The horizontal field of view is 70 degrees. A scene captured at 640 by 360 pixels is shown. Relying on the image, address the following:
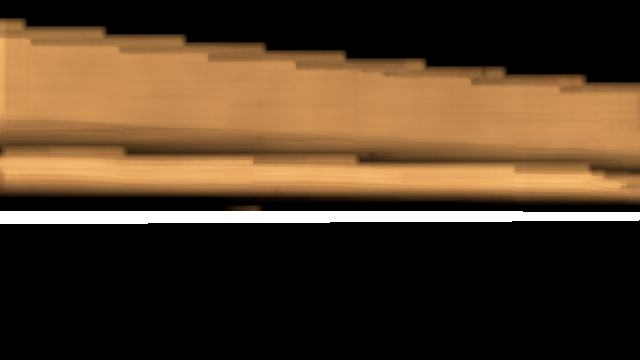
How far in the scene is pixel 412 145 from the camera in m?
1.987

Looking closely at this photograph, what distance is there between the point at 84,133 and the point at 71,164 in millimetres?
120

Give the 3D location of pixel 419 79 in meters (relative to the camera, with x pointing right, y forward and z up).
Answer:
(0.422, 1.952, 0.426)

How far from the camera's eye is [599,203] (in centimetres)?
231.2

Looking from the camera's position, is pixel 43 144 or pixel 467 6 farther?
pixel 467 6

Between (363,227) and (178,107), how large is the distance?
82.9 cm

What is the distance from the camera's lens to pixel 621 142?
90.34 inches

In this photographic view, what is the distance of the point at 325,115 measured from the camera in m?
1.863

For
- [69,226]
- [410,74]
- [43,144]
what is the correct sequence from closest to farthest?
[69,226], [43,144], [410,74]

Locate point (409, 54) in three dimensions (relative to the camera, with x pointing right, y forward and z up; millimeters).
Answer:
(374, 1924, 525)

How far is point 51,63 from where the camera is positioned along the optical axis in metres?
1.576

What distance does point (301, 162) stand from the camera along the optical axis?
6.116 ft

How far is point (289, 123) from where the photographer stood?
182.8 centimetres

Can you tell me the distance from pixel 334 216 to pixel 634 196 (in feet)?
5.409

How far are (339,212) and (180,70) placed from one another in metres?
0.834

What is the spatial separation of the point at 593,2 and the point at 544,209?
98.6 centimetres

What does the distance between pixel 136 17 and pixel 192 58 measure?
0.230m

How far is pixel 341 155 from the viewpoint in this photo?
190.6 centimetres

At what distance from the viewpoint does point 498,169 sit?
2.122 m

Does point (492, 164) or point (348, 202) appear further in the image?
point (492, 164)

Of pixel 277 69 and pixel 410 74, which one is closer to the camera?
pixel 277 69

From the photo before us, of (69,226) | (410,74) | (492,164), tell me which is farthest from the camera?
(492,164)

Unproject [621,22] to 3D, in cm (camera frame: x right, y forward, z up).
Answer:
(143.5, 219.2, 75.0)
